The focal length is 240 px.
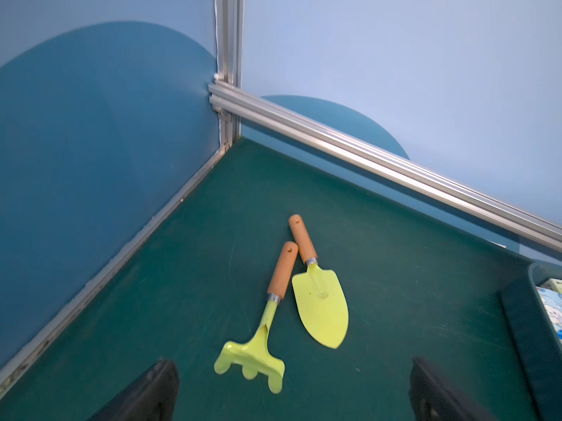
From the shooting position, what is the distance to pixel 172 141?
1.203 feet

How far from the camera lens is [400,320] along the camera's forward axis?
307 millimetres

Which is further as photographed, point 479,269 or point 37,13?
point 479,269

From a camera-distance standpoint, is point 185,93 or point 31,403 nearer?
point 31,403

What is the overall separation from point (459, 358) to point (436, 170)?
292 mm

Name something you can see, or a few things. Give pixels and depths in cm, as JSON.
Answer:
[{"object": "lime rake", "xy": [252, 359], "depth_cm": 24.7}]

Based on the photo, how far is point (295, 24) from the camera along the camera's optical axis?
0.39 m

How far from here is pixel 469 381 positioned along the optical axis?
0.27 m

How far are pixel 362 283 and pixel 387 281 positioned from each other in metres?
0.04

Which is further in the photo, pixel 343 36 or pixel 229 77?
pixel 229 77

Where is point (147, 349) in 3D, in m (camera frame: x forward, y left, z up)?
(0.249, 0.141, -0.138)

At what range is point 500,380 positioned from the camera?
0.28 m

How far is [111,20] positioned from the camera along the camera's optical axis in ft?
0.82

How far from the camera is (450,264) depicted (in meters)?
0.38

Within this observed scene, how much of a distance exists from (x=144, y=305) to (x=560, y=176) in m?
0.63

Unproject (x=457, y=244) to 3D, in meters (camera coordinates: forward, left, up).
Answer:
(0.416, -0.329, -0.060)

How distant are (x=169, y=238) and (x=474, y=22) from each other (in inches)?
19.18

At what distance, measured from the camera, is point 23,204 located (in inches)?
8.48
